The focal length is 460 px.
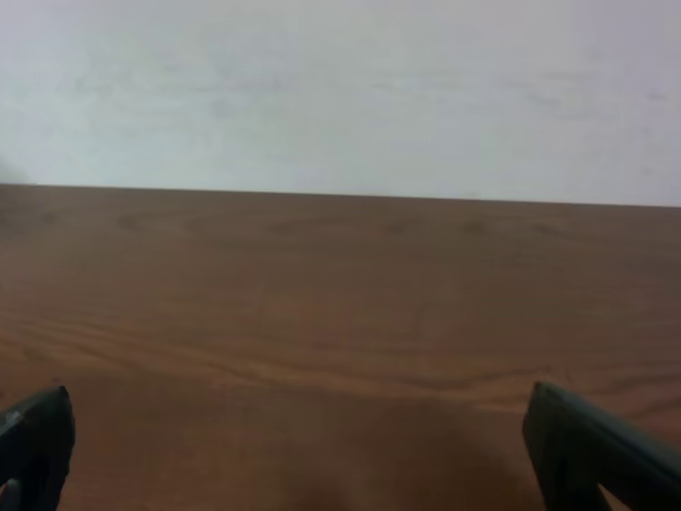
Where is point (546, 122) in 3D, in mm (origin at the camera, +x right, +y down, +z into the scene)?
(234, -152, 547)

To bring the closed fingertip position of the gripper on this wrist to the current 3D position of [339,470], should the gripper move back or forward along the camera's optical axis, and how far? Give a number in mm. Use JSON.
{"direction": "forward", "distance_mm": 176}

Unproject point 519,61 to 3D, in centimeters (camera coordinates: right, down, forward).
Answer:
(19.4, -21.1, 51.9)

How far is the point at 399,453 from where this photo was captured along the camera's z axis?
0.28 m

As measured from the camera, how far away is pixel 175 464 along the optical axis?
26.9cm

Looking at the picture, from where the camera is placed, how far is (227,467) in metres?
0.27

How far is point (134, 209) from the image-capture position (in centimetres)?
58.2

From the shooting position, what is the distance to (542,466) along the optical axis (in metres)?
0.09

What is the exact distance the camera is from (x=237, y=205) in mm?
595

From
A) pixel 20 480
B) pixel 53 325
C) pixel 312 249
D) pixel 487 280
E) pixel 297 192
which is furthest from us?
pixel 297 192

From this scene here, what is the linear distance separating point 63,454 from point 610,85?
599 mm

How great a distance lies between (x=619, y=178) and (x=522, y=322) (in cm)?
28.9

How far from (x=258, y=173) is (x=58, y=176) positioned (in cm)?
31.6

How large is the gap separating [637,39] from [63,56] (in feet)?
2.19

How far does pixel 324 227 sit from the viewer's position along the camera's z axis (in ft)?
1.77

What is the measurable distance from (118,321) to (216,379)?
120 millimetres

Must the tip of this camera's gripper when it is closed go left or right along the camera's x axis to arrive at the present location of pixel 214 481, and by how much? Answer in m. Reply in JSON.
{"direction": "left", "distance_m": 0.063}

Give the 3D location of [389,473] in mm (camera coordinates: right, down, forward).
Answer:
(28, 127, 271)

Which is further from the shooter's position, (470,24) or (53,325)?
(470,24)

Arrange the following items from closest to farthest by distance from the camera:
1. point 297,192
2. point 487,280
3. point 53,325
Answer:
1. point 53,325
2. point 487,280
3. point 297,192

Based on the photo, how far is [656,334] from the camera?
1.261 feet

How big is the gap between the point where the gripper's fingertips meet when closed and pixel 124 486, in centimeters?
22.1

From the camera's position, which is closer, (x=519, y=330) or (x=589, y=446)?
(x=589, y=446)

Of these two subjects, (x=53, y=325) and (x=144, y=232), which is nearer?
(x=53, y=325)

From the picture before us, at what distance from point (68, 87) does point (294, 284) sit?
0.43 metres

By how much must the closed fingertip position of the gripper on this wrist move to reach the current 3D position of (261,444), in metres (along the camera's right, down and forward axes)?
(-0.040, 0.084, 0.189)

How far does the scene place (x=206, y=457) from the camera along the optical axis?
10.77 inches
